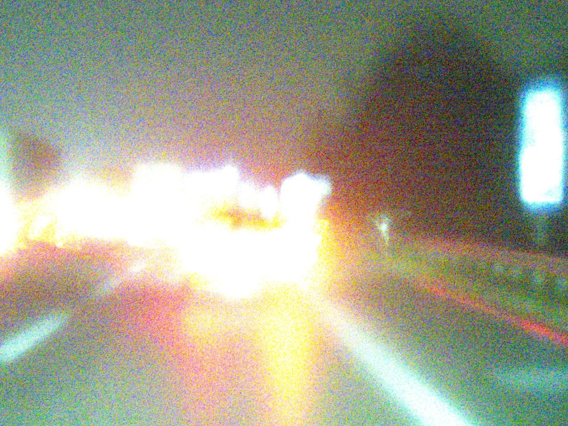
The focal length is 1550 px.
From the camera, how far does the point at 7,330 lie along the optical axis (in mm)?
17993

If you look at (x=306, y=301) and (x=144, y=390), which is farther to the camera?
(x=306, y=301)

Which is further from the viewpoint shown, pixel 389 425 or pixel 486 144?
pixel 486 144

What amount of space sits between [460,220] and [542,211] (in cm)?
168

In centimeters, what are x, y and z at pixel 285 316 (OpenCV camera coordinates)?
(2, 149, 2265)

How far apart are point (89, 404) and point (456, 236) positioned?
833 inches

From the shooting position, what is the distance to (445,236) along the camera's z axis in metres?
32.3

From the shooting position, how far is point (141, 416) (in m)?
11.3

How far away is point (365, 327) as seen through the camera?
64.2 feet

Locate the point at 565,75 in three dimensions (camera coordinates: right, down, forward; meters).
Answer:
(5.76, -2.78, 31.95)

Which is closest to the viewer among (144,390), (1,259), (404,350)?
(144,390)

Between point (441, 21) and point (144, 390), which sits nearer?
point (144, 390)

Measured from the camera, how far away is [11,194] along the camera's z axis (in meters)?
46.9

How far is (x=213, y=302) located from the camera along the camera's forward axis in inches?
886

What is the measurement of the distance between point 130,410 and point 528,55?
2180 centimetres

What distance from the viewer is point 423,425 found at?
11.0 meters

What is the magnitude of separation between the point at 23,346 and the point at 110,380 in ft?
9.87

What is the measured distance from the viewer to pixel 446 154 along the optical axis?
106 feet

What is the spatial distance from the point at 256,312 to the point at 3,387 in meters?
9.81

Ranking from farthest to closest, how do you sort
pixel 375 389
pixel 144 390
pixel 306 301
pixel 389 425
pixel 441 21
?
1. pixel 441 21
2. pixel 306 301
3. pixel 375 389
4. pixel 144 390
5. pixel 389 425

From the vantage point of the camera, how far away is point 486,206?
1268 inches

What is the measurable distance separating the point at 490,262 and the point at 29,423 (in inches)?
885

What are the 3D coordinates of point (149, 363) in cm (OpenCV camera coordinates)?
(-131, 146, 1510)
